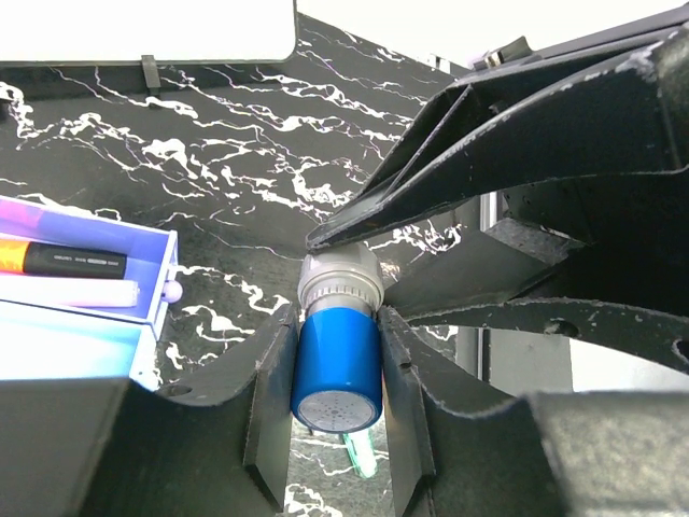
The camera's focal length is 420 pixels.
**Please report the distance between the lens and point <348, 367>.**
11.8 centimeters

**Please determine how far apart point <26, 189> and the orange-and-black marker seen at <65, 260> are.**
8.7 centimeters

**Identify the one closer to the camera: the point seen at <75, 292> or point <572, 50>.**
point <572, 50>

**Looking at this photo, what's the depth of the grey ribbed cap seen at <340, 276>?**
14.9 centimeters

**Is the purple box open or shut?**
Open

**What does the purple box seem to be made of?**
It seems to be made of plastic.

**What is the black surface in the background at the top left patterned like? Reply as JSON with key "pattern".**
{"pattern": "marble with white veins"}

